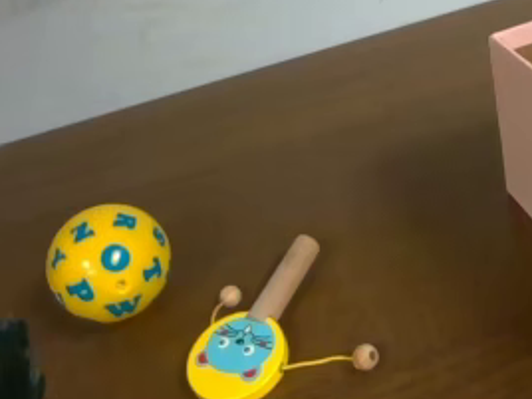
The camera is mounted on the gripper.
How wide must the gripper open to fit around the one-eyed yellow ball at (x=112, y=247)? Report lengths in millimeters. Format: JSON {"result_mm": 61}
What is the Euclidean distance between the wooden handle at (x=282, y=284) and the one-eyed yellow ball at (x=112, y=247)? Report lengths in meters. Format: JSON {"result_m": 0.090}
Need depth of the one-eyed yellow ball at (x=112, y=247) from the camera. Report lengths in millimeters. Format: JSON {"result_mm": 331}
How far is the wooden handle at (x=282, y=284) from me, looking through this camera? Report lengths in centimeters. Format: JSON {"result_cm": 34.2}
